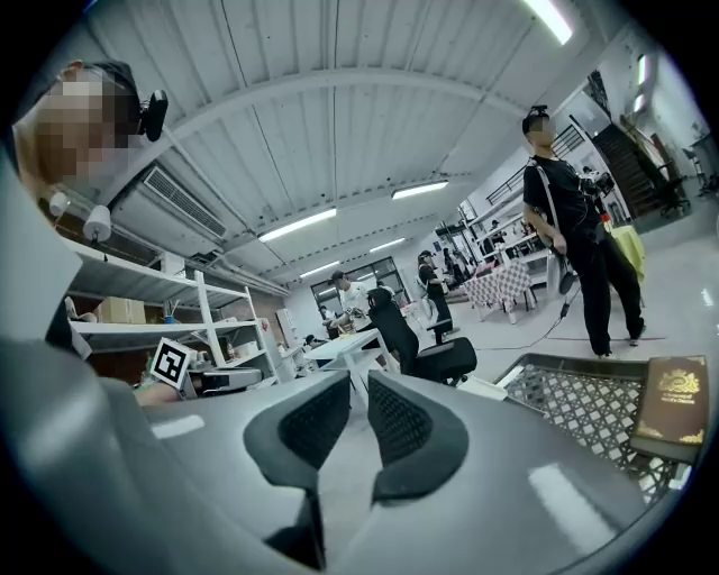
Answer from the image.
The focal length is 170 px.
pixel (465, 186) z distance from camera	11 ft
camera distance pixel (340, 215) minus pixel (297, 211)	2 ft
pixel (297, 359) depth value	12 ft
further back: pixel (357, 444) or pixel (322, 304)	pixel (322, 304)
